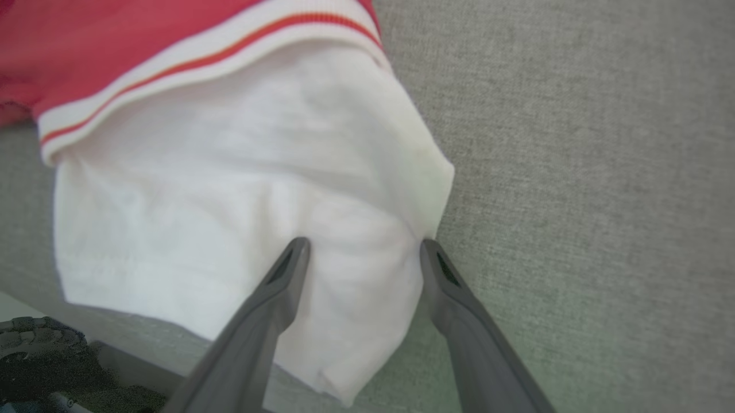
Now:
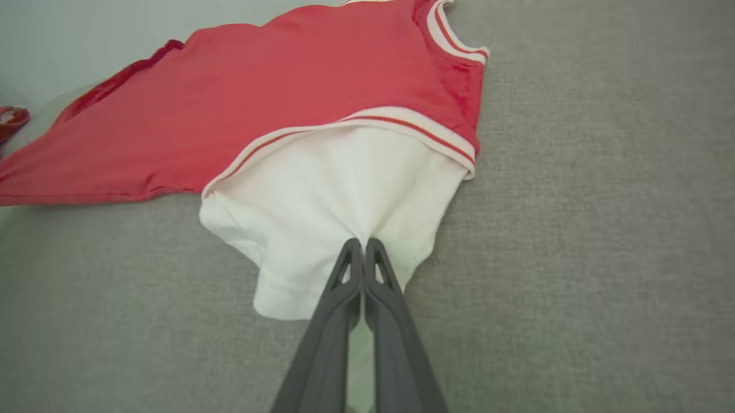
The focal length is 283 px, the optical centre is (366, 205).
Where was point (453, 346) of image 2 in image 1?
[640, 51]
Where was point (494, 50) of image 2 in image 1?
out of view
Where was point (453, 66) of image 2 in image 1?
out of view
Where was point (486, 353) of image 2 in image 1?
[676, 61]
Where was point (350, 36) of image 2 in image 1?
out of view
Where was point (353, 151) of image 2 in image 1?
out of view
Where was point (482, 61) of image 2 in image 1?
out of view
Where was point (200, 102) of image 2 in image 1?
out of view
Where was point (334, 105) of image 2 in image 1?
out of view
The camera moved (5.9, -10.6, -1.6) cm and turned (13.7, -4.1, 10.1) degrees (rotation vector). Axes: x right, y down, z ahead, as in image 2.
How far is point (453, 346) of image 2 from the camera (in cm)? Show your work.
In image 1: (640, 51)
Lens distortion: too large to triangulate
Estimated depth ≈ 11.5 cm
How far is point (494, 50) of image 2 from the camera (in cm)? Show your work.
In image 1: out of view, so can't triangulate
Estimated depth ≈ 20.3 cm
